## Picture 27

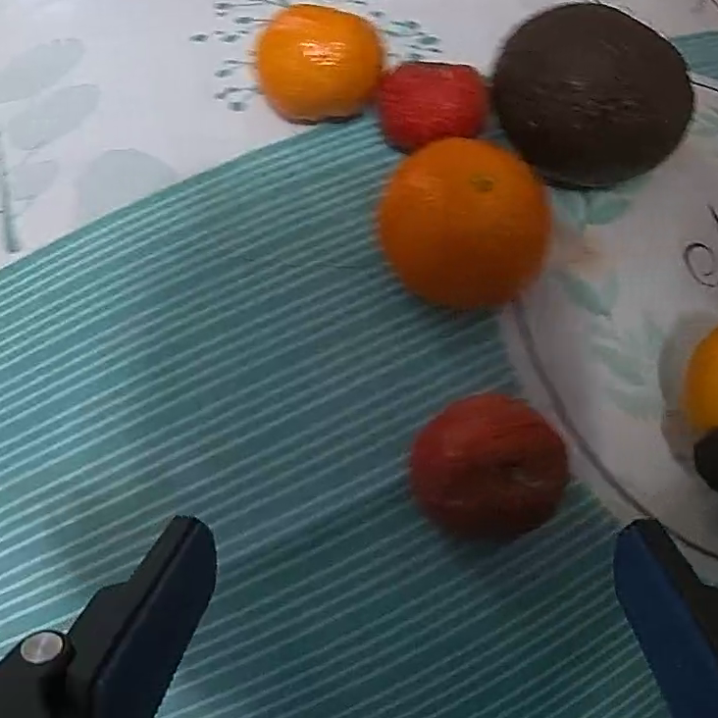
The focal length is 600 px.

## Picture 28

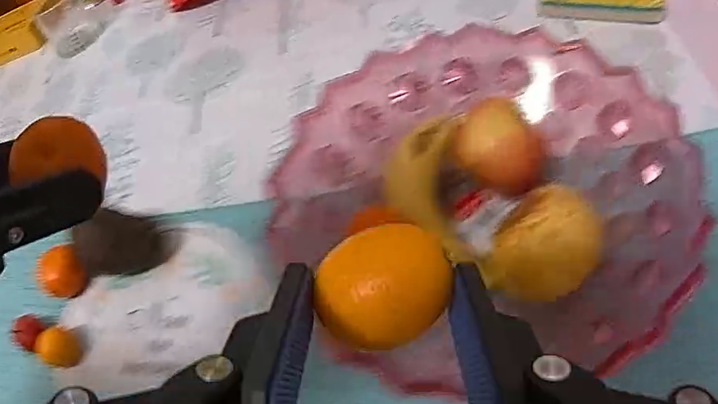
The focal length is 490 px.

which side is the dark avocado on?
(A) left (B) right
A
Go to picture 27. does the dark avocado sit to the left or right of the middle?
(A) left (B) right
B
